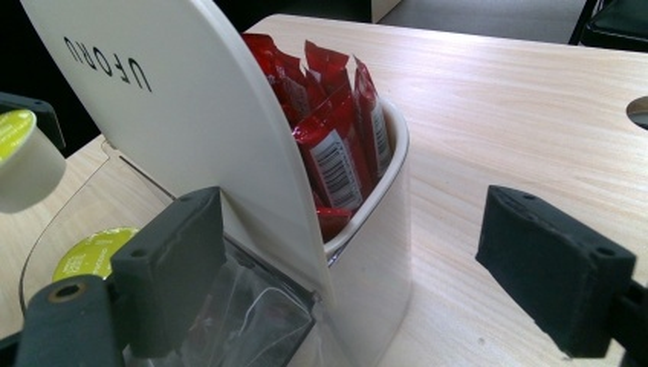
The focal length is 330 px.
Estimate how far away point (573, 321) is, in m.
0.068
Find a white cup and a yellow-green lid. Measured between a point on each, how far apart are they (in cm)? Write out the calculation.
White cup: at (32, 161), depth ≈ 15.6 cm
Yellow-green lid: at (17, 120), depth ≈ 16.2 cm
Offset across the image ≈ 2.4 cm
Depth offset = 16.2 - 15.6 = 0.6 cm
Total distance = √(offset across the image² + depth offset²) = √(2.4² + 0.6²) = 2.5 cm
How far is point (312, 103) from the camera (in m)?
0.133
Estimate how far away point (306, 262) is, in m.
0.078
